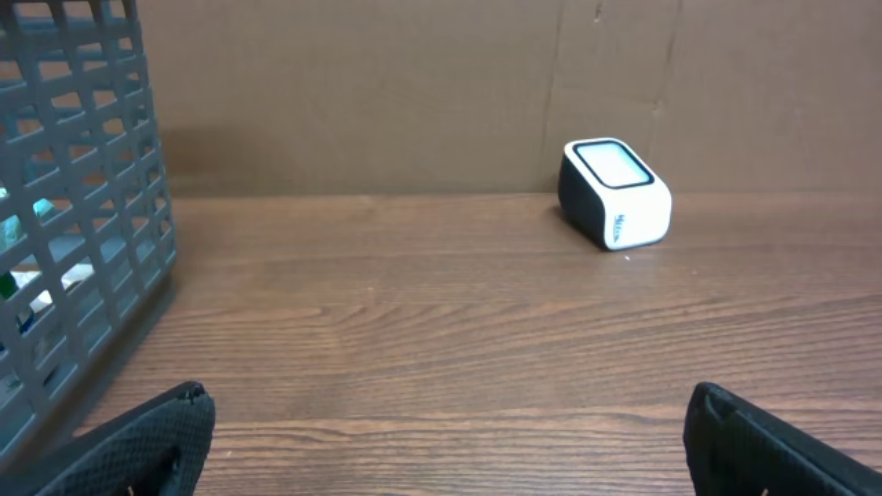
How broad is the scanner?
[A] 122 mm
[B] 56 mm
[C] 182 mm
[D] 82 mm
A
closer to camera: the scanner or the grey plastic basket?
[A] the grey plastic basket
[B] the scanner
A
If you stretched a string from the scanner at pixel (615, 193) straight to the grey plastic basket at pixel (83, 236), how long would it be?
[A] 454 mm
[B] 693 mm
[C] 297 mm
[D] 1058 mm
A
